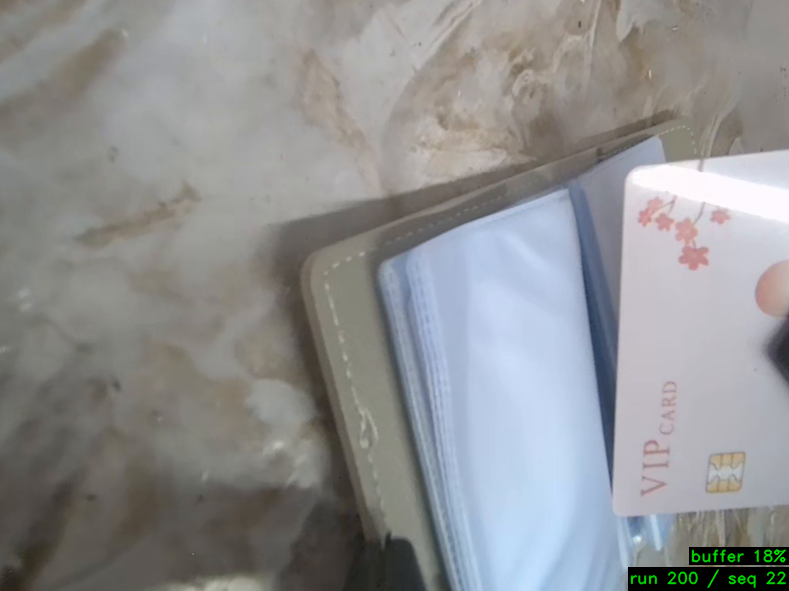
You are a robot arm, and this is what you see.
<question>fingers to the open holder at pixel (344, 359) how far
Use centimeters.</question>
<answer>3.6</answer>
